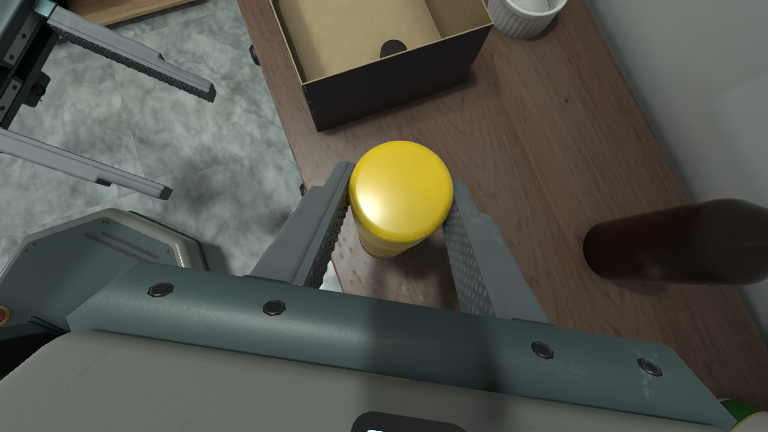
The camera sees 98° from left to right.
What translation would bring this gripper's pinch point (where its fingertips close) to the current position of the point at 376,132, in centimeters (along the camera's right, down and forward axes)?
(-1.8, -8.7, 21.1)

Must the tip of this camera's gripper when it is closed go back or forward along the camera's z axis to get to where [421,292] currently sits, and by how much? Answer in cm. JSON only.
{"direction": "forward", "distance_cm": 18.3}

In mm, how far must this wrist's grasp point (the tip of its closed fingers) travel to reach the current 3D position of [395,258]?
199

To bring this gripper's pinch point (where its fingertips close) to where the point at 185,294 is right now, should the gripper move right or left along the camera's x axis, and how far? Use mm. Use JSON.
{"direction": "left", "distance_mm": 51}

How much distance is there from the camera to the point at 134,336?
0.06 m

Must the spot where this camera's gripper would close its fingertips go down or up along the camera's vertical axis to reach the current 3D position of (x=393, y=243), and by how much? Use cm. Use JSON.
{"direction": "down", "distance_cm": 3.1}

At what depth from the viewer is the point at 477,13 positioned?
0.35 meters

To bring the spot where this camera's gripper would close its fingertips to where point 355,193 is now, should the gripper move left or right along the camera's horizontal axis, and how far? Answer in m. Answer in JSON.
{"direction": "left", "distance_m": 0.023}

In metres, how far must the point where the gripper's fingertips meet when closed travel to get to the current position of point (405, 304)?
0.13

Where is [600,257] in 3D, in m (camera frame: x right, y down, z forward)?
(0.242, 0.046, 0.376)

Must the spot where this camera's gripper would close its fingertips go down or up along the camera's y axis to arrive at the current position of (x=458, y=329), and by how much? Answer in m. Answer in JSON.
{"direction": "down", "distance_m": 0.042}

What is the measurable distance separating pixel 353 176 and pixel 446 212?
0.168ft

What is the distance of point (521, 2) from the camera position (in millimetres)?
450

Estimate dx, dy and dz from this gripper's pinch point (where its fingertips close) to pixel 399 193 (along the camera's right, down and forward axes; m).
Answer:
(-0.001, 0.005, -0.036)

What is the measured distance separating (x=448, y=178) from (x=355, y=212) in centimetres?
5.1

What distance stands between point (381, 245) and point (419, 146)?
0.06 m

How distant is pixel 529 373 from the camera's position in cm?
6.7

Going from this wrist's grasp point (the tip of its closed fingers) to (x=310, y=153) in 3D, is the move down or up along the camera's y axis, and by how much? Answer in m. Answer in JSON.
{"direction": "up", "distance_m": 0.060}

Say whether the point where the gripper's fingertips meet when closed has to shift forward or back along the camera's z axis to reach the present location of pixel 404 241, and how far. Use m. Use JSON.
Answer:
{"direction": "back", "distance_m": 0.038}

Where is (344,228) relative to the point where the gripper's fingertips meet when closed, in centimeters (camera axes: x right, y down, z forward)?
(-5.6, 3.1, 19.0)
